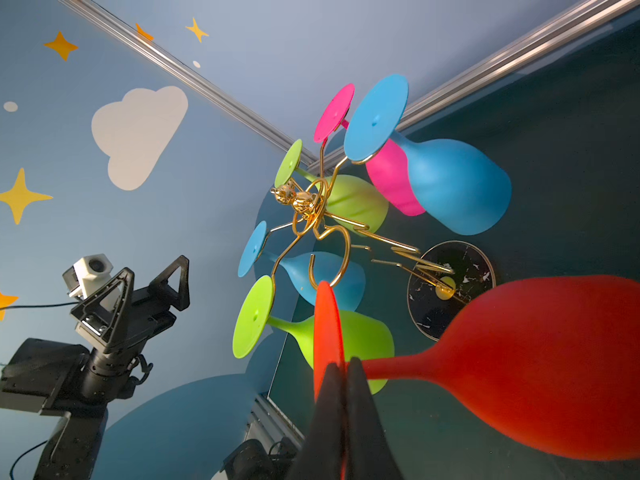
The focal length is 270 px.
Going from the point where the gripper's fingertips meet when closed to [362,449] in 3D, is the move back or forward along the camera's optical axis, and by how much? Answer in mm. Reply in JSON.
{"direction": "back", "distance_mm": 35}

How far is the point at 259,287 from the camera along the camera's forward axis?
0.987 feet

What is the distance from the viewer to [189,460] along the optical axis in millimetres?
777

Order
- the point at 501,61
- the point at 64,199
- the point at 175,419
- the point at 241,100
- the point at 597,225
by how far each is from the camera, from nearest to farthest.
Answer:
the point at 597,225 < the point at 501,61 < the point at 64,199 < the point at 175,419 < the point at 241,100

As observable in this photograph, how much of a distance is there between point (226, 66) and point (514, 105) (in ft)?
2.279

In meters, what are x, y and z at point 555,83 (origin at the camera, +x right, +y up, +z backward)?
(0.392, 0.245, -0.407)

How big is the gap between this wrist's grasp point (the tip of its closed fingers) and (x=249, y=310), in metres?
0.216

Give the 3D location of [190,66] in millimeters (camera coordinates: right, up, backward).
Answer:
(-371, 470, -772)

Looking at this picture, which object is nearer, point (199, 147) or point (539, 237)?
point (539, 237)

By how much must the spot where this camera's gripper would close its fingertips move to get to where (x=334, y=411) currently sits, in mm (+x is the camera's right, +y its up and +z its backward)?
(-2, 2, 25)

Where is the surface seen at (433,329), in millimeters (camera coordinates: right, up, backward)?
(182, -130, -427)

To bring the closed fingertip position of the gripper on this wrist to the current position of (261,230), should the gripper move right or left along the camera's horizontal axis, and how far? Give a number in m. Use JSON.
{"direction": "left", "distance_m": 0.084}

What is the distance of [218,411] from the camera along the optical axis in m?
0.817

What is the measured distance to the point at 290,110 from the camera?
0.793m

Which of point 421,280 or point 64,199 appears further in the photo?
point 64,199

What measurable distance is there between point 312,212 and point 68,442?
41.4 centimetres

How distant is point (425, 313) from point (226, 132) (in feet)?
2.489

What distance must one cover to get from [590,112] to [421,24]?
0.302m

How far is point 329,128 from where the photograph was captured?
0.306 metres

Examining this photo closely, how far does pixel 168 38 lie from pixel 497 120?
2.682ft

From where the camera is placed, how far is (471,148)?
0.252m

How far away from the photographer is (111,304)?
1.220ft

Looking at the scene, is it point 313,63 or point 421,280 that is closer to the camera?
point 421,280

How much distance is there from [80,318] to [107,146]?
525 mm

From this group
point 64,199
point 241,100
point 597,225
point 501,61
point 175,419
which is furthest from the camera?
point 241,100

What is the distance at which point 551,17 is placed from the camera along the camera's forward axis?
0.376 meters

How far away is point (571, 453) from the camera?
108 millimetres
